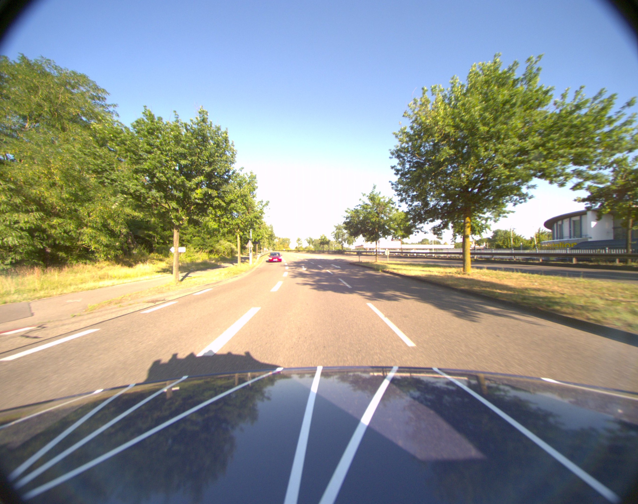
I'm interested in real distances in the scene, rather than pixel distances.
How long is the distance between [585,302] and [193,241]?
37450mm

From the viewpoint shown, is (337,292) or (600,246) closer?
(337,292)

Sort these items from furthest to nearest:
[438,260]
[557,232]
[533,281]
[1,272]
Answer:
[557,232], [438,260], [1,272], [533,281]

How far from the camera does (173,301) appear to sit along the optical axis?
896 centimetres

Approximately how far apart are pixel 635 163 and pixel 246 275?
24.6 metres

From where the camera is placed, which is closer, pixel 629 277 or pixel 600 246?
pixel 629 277

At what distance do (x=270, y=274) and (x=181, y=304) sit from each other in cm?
993

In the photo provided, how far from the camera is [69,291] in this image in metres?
9.97

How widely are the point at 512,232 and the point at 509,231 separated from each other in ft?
4.79

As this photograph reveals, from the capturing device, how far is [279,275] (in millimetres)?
17109

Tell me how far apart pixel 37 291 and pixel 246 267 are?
13.2 metres

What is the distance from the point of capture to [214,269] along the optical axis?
20823mm

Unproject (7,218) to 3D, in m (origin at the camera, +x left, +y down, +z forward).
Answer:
(15.72, -1.79, 11.24)

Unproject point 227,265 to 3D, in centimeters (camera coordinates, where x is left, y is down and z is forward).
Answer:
(1090, 124, 2624)

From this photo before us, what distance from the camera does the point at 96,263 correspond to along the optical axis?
17.5 metres

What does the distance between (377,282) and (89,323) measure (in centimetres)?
1069

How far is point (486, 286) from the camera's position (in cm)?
852

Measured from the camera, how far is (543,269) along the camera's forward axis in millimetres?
14842

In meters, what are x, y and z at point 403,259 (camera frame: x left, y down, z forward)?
(-11.69, 0.62, 31.67)

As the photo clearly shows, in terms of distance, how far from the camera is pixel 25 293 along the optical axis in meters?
9.17

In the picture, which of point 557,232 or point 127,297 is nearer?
point 127,297

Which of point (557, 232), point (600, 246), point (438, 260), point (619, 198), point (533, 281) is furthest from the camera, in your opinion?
point (557, 232)

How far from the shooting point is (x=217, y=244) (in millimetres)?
39392
